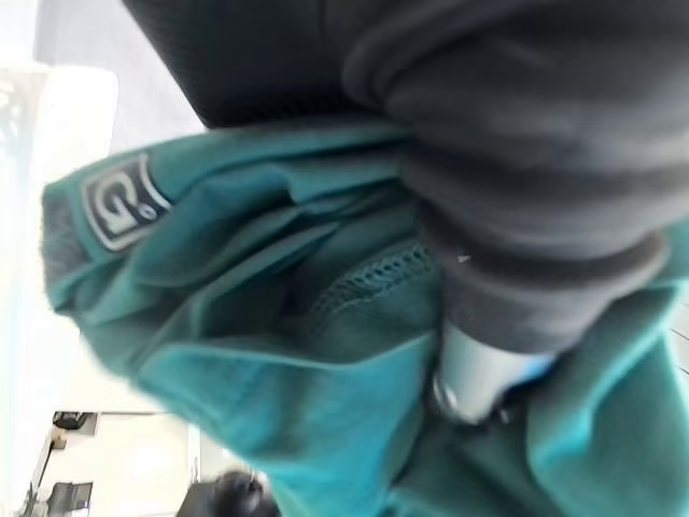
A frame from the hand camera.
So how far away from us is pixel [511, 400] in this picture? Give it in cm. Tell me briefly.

The depth of pixel [511, 400] is 11 centimetres.

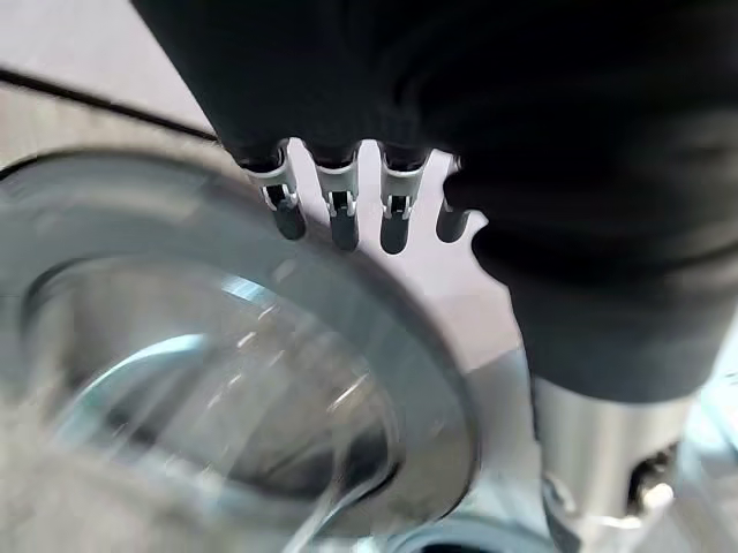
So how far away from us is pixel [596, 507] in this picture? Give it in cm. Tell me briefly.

The depth of pixel [596, 507] is 7 centimetres.

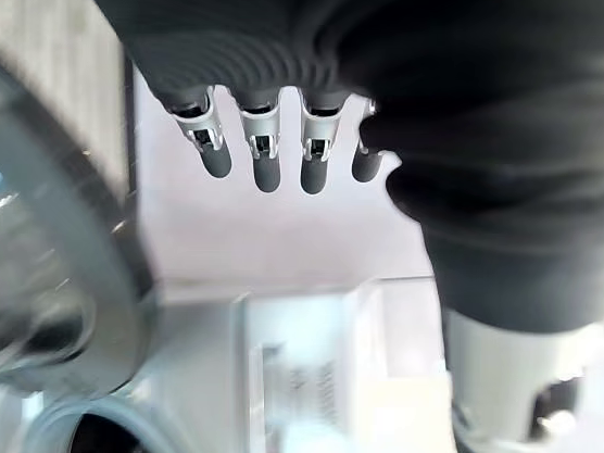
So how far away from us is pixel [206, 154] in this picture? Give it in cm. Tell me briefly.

The depth of pixel [206, 154] is 22 centimetres.

